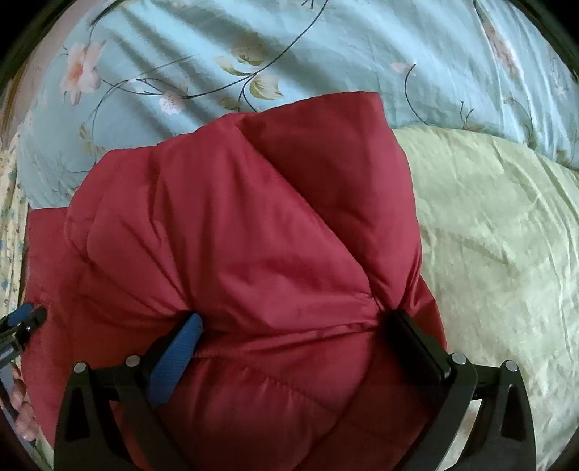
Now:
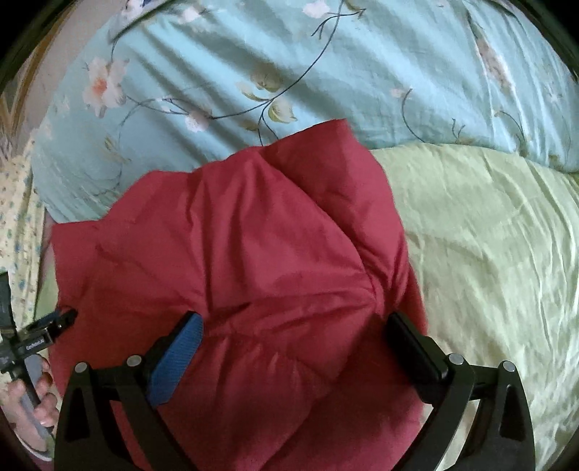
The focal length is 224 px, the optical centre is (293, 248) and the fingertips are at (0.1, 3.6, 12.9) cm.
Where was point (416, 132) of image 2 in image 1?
[420, 114]
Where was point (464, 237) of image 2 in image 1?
[481, 232]
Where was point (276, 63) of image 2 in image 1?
[260, 33]
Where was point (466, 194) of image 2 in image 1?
[478, 183]
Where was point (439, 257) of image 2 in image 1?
[453, 256]
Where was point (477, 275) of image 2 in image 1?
[497, 278]
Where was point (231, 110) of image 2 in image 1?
[208, 87]
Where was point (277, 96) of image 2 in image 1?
[260, 70]
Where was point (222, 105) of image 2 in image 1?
[199, 82]
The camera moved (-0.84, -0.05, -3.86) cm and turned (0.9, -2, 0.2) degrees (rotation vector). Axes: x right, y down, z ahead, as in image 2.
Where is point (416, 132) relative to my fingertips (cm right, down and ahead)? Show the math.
In image 1: (420, 114)
Lens distortion: too large to triangulate
Depth ≈ 20.8 cm
Right of the camera ≈ 14.3 cm
Down from the camera ≈ -13.6 cm
From the fingertips = (right, down, depth) - fingertips = (14.3, -13.6, 20.8) - (0.1, 3.6, 12.9) = (14.2, -17.2, 7.9) cm
Between the fingers? no
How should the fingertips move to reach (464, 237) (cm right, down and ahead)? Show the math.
In image 1: (481, 232)
Lens distortion: too large to triangulate
Depth ≈ 15.8 cm
Right of the camera ≈ 15.3 cm
Down from the camera ≈ -1.0 cm
From the fingertips = (right, down, depth) - fingertips = (15.3, -1.0, 15.8) - (0.1, 3.6, 12.9) = (15.2, -4.6, 2.9) cm
Between the fingers? no
